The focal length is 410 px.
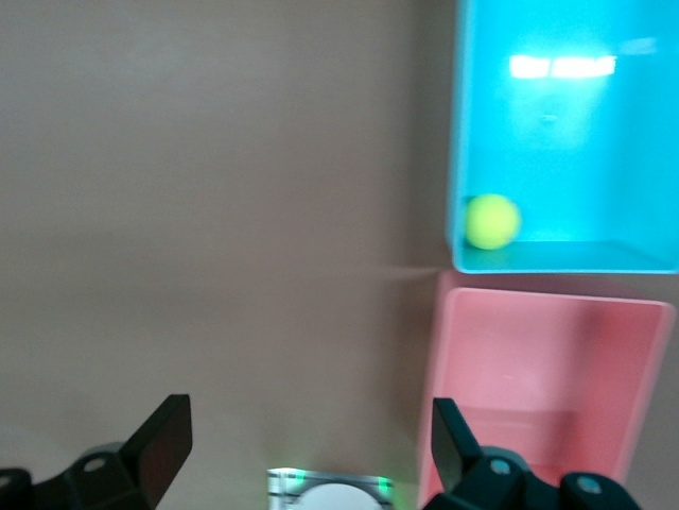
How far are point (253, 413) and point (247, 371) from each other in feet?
0.24

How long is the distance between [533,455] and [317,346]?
0.36 m

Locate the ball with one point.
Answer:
(492, 221)

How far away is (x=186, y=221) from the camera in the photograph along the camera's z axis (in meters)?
0.52

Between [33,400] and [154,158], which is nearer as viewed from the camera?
[154,158]

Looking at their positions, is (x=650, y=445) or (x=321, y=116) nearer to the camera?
(x=321, y=116)

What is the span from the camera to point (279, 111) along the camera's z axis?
1.545 ft

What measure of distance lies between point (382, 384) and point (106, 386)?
40.3 centimetres

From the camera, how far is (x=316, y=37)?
0.45m

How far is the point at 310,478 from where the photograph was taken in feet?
2.11

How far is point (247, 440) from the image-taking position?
0.62 metres

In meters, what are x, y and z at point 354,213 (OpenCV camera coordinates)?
(0.016, -0.054, 0.509)

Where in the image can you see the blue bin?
[457,128]

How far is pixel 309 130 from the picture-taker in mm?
477

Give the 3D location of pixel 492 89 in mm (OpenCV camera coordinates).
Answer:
(170, -188, 461)

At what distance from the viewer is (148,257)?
0.54m

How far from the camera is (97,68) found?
0.47 m

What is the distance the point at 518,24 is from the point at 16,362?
0.79m
